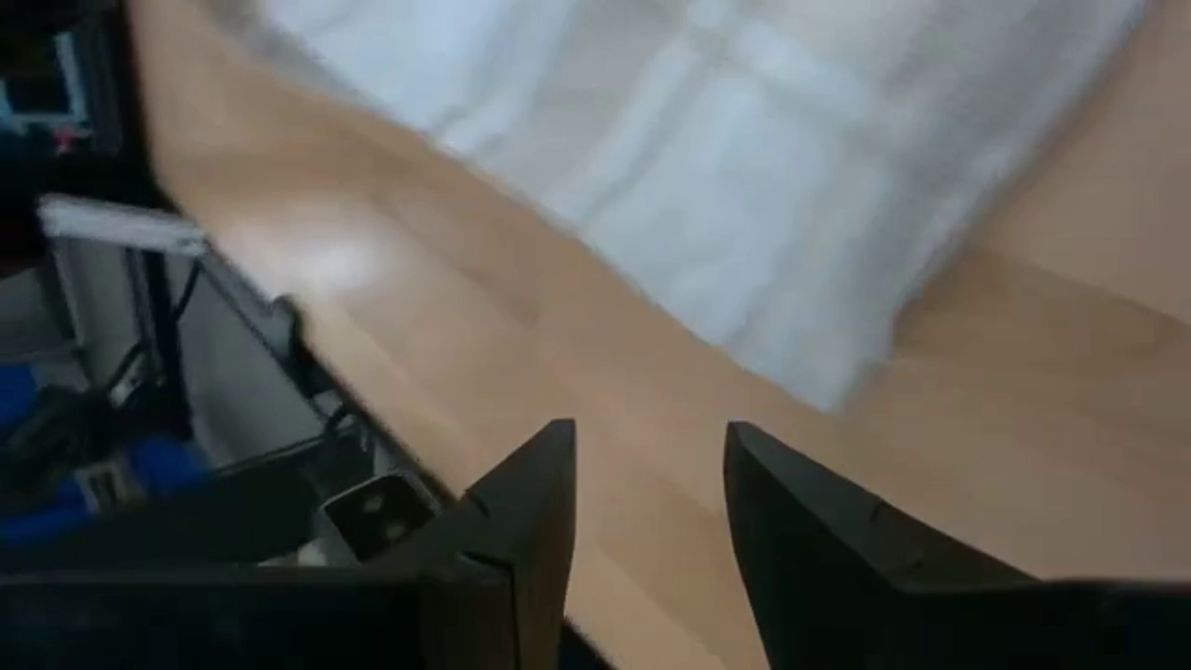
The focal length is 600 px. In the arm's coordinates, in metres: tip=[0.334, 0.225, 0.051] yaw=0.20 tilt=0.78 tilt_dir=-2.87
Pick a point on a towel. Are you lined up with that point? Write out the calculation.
Towel: at (782, 168)
Where the gripper would land if lowered vertically: (794, 352)
Error right in the picture ~ -0.010 m
Error up in the picture ~ 0.042 m
Picture right, in the arm's axes = (cos(yaw), sin(yaw)) = (cos(0.20), sin(0.20)) = (0.980, 0.199)
Picture up, in the arm's axes = (-sin(yaw), cos(yaw)) = (-0.199, 0.980)
Move = error right * picture right + error up * picture up = -0.010 * (0.980, 0.199) + 0.042 * (-0.199, 0.980) = (-0.018, 0.039) m
Target = tip + move = (0.334, 0.225) + (-0.018, 0.039) = (0.316, 0.264) m
Length of the move = sqrt((-0.018)**2 + 0.039**2) = 0.043 m
Lined up (within 0.02 m)? 0.043 >= 0.02, so no
